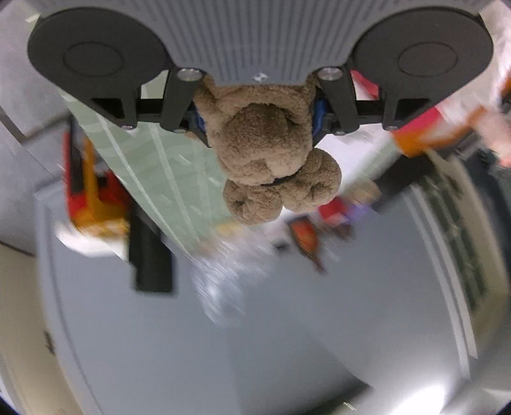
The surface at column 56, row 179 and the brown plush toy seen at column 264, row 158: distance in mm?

1574

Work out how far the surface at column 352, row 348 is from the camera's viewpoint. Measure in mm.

909

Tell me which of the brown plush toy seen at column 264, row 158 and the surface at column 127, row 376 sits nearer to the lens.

brown plush toy seen at column 264, row 158

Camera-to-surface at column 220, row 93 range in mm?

83

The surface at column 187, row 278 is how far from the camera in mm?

976

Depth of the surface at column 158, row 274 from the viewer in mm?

600

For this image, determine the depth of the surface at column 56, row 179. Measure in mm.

1062

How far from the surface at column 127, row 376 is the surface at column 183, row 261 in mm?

665

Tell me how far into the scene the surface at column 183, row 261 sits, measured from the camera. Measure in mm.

1003

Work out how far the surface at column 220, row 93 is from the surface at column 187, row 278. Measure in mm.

1016

